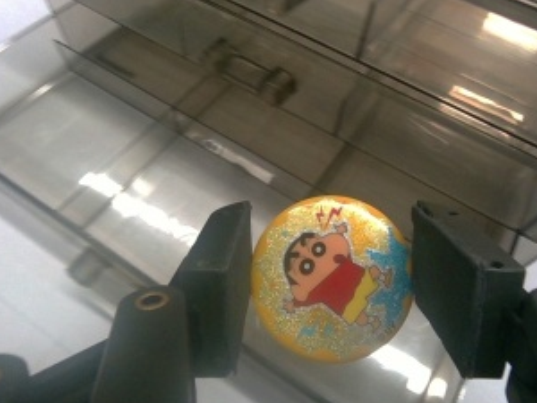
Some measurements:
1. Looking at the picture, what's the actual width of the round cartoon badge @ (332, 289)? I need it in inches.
roughly 1.4in
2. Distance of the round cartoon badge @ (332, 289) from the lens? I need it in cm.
roughly 8.5cm
